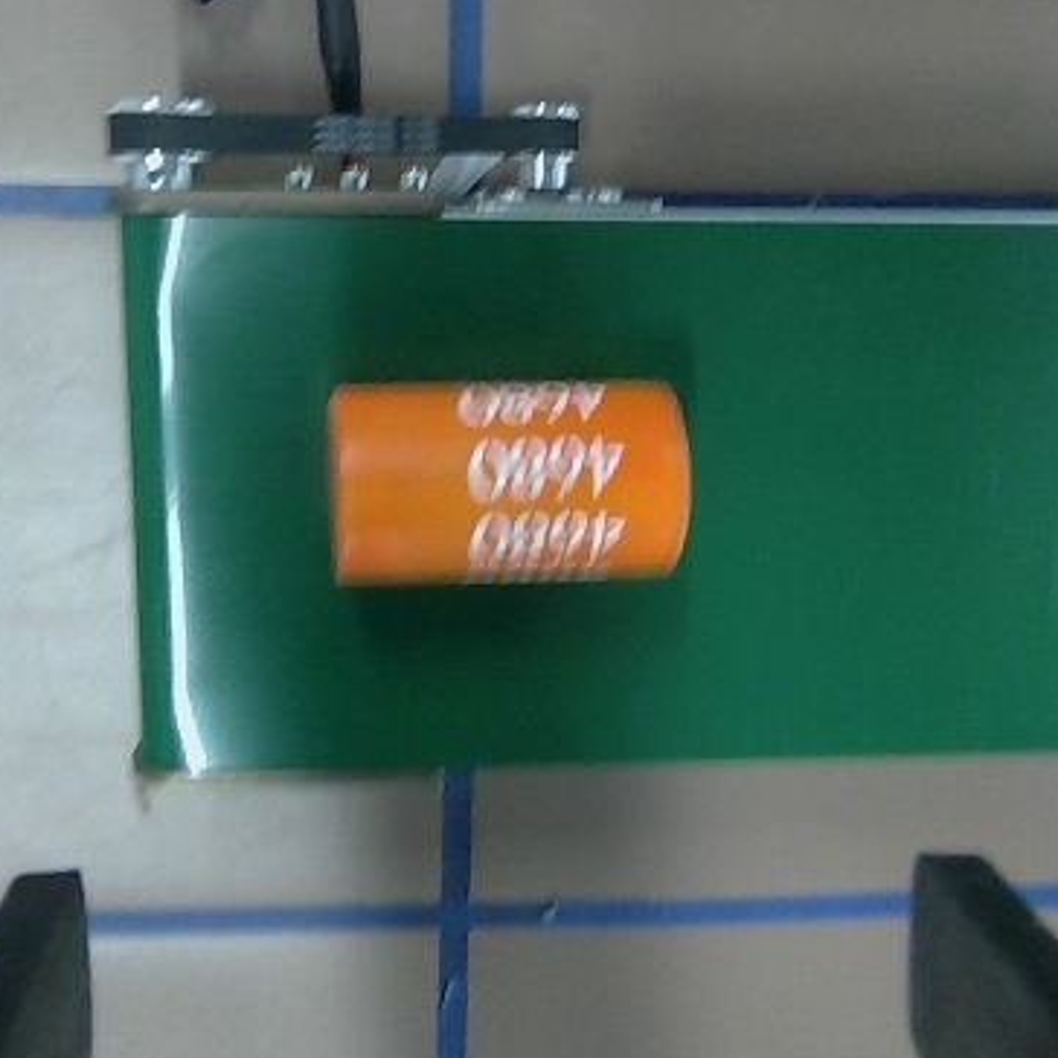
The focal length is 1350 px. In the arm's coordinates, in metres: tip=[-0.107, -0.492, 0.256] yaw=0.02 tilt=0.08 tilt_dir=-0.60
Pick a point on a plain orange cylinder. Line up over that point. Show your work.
Plain orange cylinder: at (486, 478)
Spot straight below the gripper: (397, 555)
Gap right in the picture ≈ 0.021 m
Gap up in the picture ≈ 0.018 m
Picture right, in the arm's axes = (cos(yaw), sin(yaw)) = (cos(0.02), sin(0.02)) = (1.000, 0.020)
Picture up, in the arm's axes = (-sin(yaw), cos(yaw)) = (-0.020, 1.000)
Move = gap right × picture right + gap up × picture up = 0.021 × (1.000, 0.020) + 0.018 × (-0.020, 1.000) = (0.021, 0.018) m
Target = tip + move = (-0.107, -0.492) + (0.021, 0.018) = (-0.086, -0.474) m
Length of the move = √(0.021² + 0.018²) = 0.028 m
Lined up before the move (within 0.02 m)? 0.028 ≥ 0.02, so no
